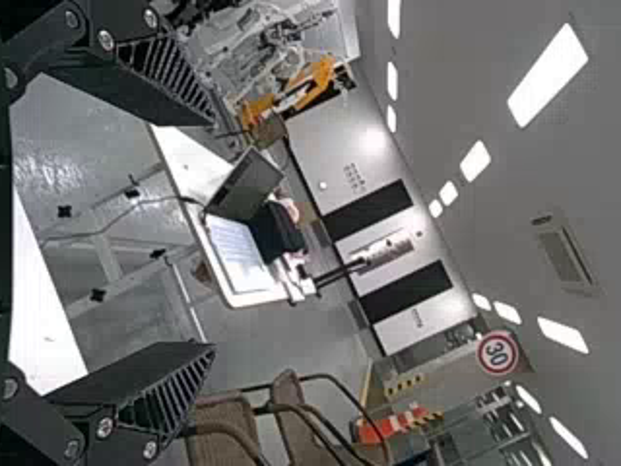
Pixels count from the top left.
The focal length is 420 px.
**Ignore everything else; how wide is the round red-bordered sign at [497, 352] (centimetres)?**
47.4 cm

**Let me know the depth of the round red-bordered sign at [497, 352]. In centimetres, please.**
469.5 cm

